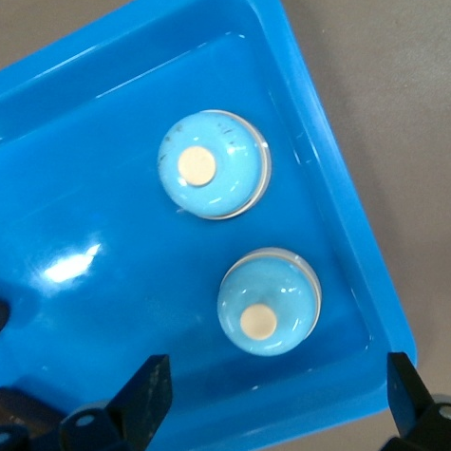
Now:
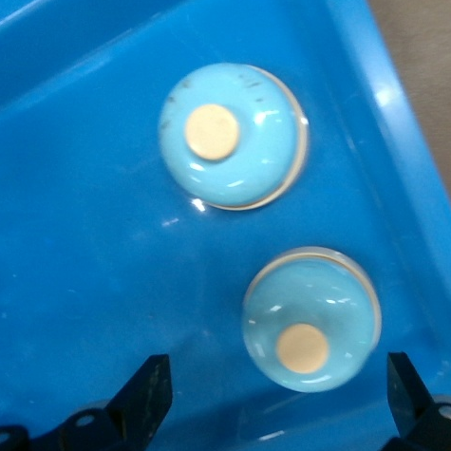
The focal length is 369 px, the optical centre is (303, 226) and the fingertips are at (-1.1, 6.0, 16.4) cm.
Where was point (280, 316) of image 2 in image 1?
[243, 299]
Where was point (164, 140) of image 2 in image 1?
[162, 169]
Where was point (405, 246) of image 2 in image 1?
[339, 248]
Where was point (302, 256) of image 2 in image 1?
[262, 255]
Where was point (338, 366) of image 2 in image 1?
[286, 335]
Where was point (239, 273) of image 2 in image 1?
[217, 267]
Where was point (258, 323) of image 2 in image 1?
[228, 305]
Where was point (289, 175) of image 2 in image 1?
[255, 192]
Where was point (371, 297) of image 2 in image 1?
[314, 285]
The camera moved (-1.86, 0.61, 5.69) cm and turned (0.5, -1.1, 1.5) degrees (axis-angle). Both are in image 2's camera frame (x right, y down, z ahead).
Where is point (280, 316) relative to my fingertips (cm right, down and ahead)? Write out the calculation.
Same point in image 1: (243, 299)
Lens distortion: small
With the camera's turn undone = (243, 299) rotated by (-0.5, 1.1, -1.5) degrees = (252, 304)
Disparity in x = 252 − 280 = -28 px
Pixels from centre = 252 − 303 = -51 px
Depth = (focal length × move right − pixels from centre × move ahead) / disparity = (369 × (-1.86) − (-51) × 5.69) / (-28) = (-686.34 − (-290.19)) / (-28) = -396.15 / (-28) = 14.1 cm
Right of the camera = (x − centre x) × depth / focal length = (280 − 303) × 14.1 / 369 = -0.9 cm
Down from the camera = (y − centre y) × depth / focal length = (316 − 226) × 14.1 / 369 = 3.4 cm
From the fingertips = (right, down, depth) − fingertips = (-0.9, 3.4, 14.1) − (-1.1, 6.0, 16.4) = (0.2, -2.6, -2.3) cm
Between the fingers? no
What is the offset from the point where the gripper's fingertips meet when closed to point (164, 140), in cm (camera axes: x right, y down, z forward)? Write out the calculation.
Same point in image 1: (162, 169)
Lens distortion: small
With the camera's turn undone = (162, 169) rotated by (-0.5, 1.1, -1.5) degrees = (169, 176)
Disparity in y = 176 − 140 = 36 px
Pixels from centre = 176 − 226 = -50 px
Depth = (focal length × move down − pixels from centre × move ahead) / disparity = (369 × 0.61 − (-50) × 5.69) / 36 = (225.09 − (-284.5)) / 36 = 509.59 / 36 = 14.2 cm
Right of the camera = (x − centre x) × depth / focal length = (164 − 303) × 14.2 / 369 = -5.3 cm
Down from the camera = (y − centre y) × depth / focal length = (140 − 226) × 14.2 / 369 = -3.3 cm
From the fingertips = (right, down, depth) − fingertips = (-5.3, -3.3, 14.2) − (-1.1, 6.0, 16.4) = (-4.2, -9.3, -2.2) cm
Between the fingers? no
